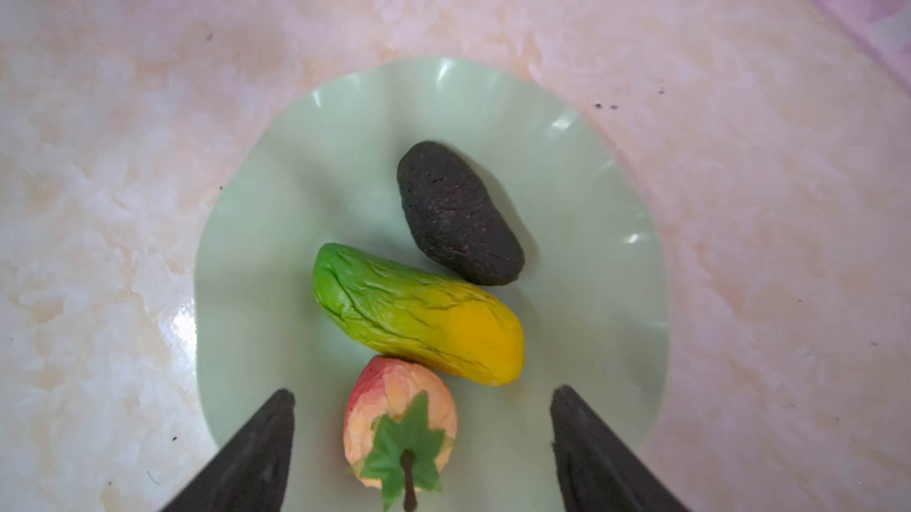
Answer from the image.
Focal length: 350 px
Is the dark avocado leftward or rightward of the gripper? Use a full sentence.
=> To grasp the dark avocado, the jaws have to slide right.
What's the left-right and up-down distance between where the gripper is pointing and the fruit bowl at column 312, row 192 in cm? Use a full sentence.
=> Along its own axes, the gripper should go toward the fruit bowl by 6.0 centimeters left and 0.6 centimeters up.
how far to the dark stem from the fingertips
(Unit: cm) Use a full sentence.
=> The Euclidean distance from the gripper fingertips to the dark stem is 6.0 centimeters.
